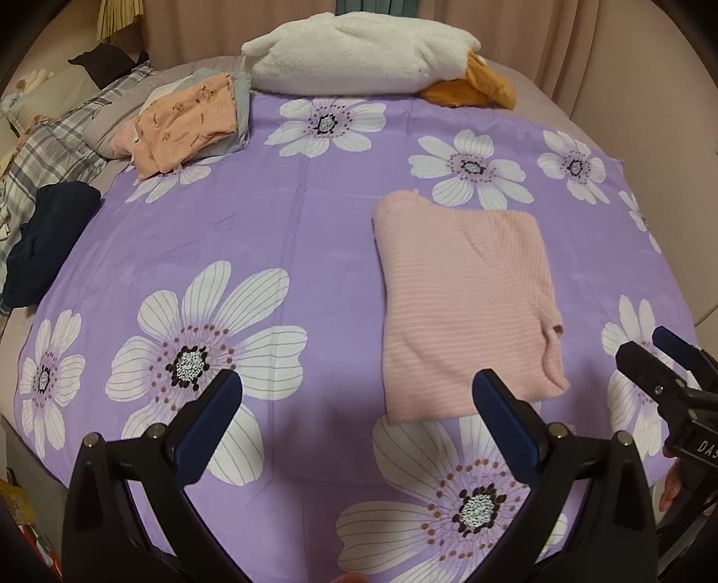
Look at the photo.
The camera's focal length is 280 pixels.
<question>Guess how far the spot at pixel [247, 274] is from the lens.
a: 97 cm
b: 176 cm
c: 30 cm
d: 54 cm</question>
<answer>c</answer>
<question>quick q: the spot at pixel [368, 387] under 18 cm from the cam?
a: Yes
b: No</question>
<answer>b</answer>
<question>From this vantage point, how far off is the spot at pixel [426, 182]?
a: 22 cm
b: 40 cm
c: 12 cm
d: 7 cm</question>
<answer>b</answer>
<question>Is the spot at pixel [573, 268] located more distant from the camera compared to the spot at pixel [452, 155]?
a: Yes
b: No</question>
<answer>b</answer>
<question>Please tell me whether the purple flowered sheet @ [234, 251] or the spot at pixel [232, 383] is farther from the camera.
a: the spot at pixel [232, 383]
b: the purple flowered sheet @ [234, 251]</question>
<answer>b</answer>
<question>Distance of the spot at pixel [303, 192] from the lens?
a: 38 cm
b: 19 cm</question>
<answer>a</answer>
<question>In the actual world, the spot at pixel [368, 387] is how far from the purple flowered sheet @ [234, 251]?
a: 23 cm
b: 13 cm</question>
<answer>a</answer>
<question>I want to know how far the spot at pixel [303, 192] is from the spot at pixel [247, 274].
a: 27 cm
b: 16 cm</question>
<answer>b</answer>
